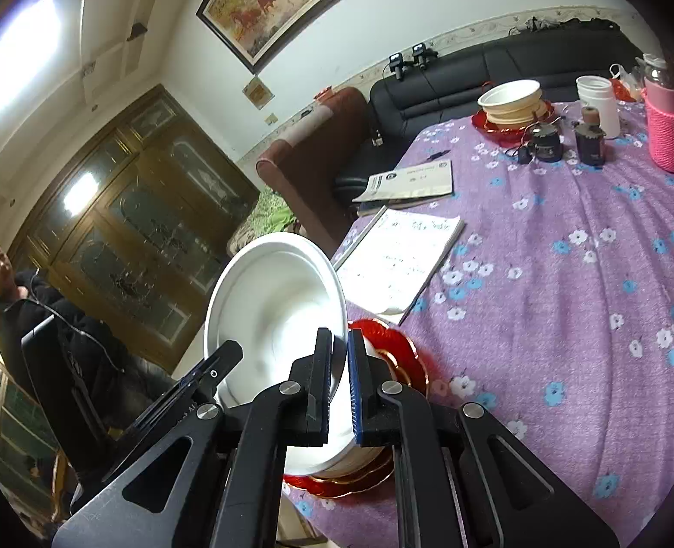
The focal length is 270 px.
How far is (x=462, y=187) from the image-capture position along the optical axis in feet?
1.360

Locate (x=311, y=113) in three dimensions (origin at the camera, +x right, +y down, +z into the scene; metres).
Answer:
(-0.156, -0.971, 1.394)

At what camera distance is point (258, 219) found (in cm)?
231.4

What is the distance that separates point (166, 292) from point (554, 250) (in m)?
3.163

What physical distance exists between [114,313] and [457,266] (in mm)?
3102

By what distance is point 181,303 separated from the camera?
265.2 cm

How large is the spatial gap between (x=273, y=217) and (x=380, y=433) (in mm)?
1935

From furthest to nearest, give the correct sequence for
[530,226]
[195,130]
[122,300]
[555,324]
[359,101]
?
[195,130] → [122,300] → [359,101] → [530,226] → [555,324]

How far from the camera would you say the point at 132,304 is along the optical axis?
7.332 ft

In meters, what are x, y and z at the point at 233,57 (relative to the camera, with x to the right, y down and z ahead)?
(-0.936, -1.969, 1.675)

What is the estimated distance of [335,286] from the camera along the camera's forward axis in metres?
0.117

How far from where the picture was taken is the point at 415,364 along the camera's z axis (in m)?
0.229

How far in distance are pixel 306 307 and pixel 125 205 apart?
3.092 metres

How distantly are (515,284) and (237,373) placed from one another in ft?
0.952

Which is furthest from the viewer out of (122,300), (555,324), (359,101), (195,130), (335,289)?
(195,130)

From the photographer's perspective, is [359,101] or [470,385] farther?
[359,101]

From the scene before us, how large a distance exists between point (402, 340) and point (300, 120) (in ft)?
4.944

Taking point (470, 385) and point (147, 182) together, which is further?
point (147, 182)

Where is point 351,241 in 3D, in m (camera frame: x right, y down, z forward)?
(0.027, -0.061, 0.494)

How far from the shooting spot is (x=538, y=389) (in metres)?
0.170

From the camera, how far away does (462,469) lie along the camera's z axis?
5.1 cm

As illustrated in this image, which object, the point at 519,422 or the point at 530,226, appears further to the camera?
the point at 530,226

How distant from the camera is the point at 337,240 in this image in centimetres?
158.4
